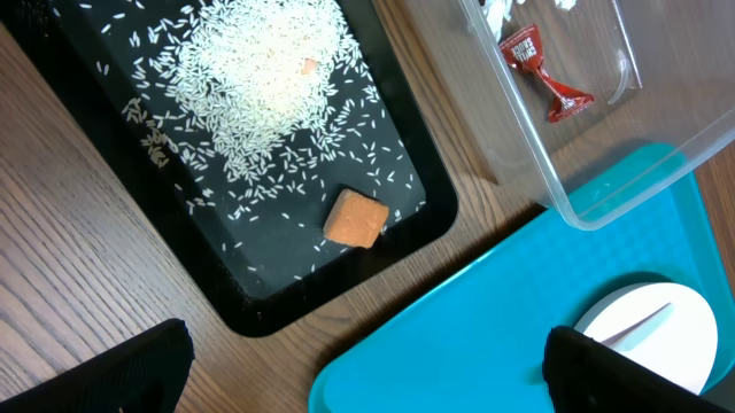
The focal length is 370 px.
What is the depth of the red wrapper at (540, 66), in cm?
29.6
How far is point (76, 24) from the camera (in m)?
0.23
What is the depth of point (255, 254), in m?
0.29
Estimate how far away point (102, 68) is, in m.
0.24
